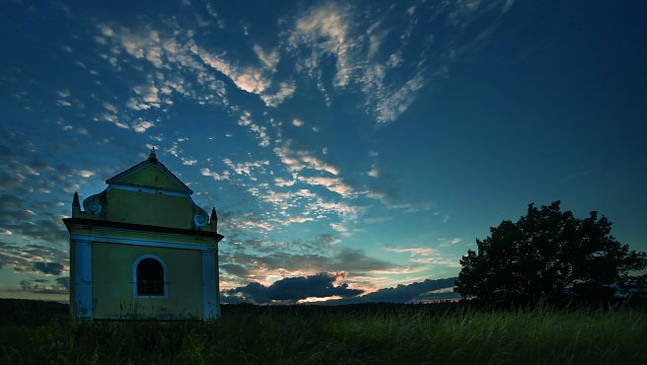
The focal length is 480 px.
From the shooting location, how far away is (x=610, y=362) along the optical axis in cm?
1009

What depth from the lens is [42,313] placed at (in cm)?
1309

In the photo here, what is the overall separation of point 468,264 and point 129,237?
23303 millimetres

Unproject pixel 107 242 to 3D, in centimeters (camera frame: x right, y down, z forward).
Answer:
(-863, 239, 1928)

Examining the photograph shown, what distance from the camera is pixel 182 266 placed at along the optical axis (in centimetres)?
2094

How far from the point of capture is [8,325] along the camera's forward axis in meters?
12.4

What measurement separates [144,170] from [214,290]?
6194 mm

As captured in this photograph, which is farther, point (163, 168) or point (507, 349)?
point (163, 168)

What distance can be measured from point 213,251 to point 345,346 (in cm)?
1245

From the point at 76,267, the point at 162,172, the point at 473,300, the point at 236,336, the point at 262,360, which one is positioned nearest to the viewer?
the point at 262,360

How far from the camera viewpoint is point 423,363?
31.0 feet

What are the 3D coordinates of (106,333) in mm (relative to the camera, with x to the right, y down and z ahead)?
(-5344, 3720, 11828)

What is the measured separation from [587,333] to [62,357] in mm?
11754

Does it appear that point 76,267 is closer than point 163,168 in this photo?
Yes

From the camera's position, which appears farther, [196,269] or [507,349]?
[196,269]

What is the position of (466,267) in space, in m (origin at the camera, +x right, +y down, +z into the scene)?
(10.00, 5.99, 33.78)

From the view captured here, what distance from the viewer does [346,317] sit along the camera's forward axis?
14.4 meters

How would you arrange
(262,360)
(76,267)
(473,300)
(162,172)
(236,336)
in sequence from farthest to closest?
1. (473,300)
2. (162,172)
3. (76,267)
4. (236,336)
5. (262,360)

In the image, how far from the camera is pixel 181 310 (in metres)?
20.4

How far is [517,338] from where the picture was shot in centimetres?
1120

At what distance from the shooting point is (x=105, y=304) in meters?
18.8

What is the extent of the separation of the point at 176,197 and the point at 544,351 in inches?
645

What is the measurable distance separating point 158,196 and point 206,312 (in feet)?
18.1
